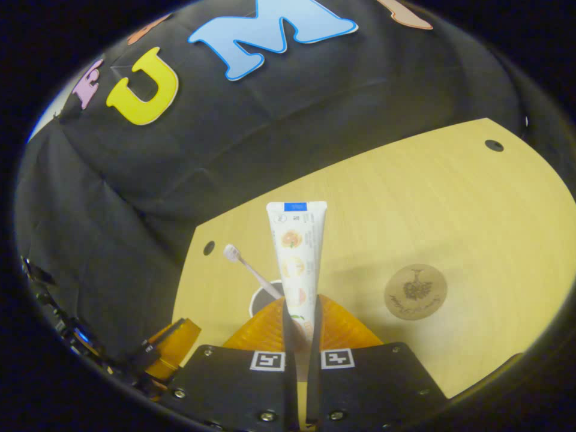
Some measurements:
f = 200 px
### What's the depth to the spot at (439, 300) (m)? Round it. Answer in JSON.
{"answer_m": 0.18}

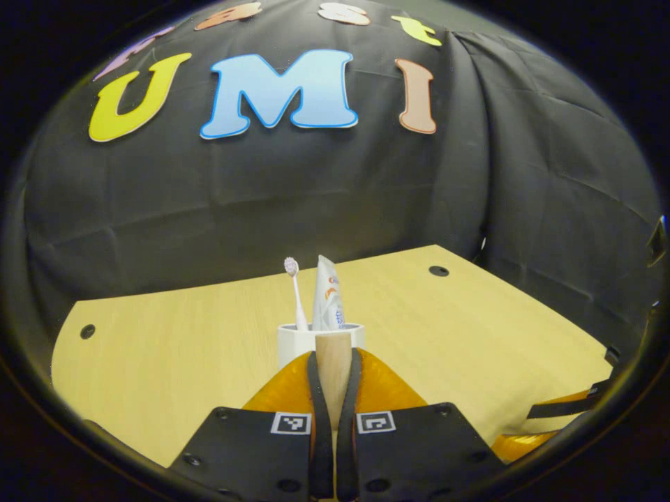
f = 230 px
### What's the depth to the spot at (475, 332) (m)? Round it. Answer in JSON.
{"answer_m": 0.33}

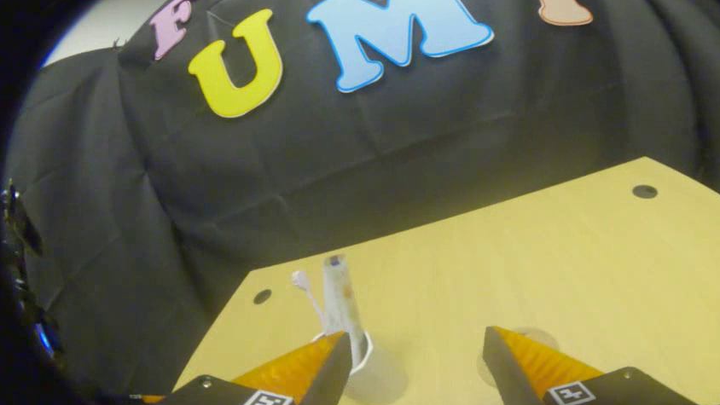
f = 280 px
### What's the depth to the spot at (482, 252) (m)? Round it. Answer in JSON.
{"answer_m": 0.42}

